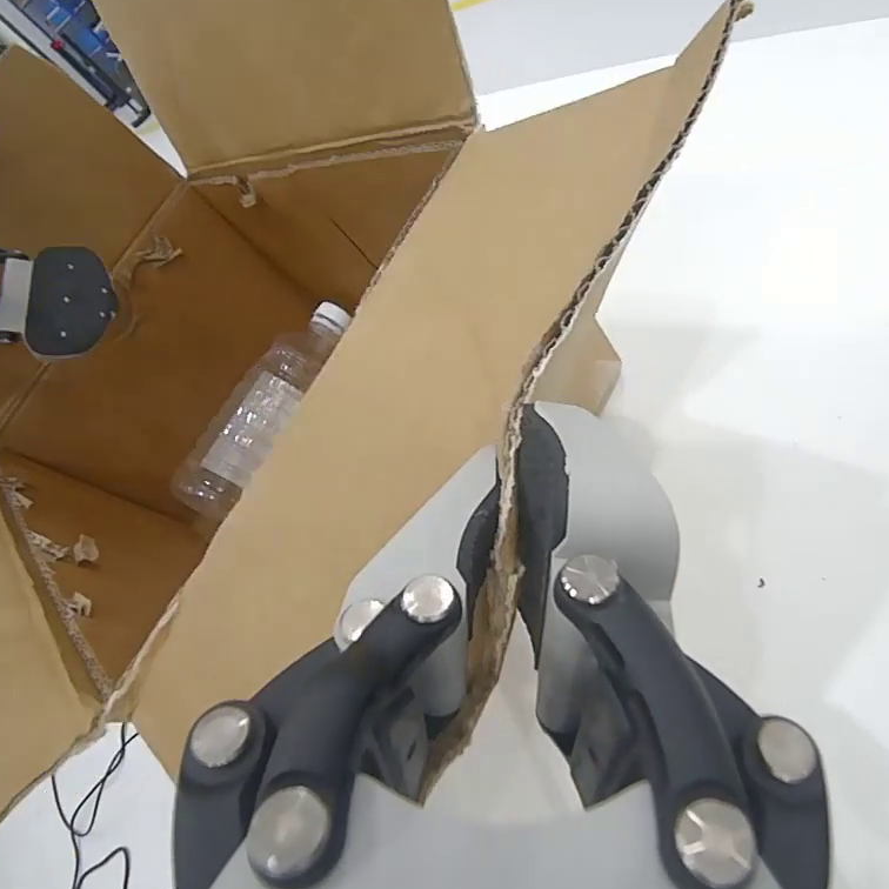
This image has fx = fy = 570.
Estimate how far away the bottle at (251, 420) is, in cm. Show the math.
Actual size ~ 17.9 cm
Edges: (193, 507), (330, 304)
Apparent size = sqrt((330 - 193)**2 + (507 - 304)**2) = 245 px
Distance from the camera = focal length * actual size / apparent size = 570 * 17.9 / 245 = 41.6 cm
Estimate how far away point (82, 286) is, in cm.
27.8
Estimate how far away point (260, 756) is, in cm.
6.4
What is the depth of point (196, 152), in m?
0.368
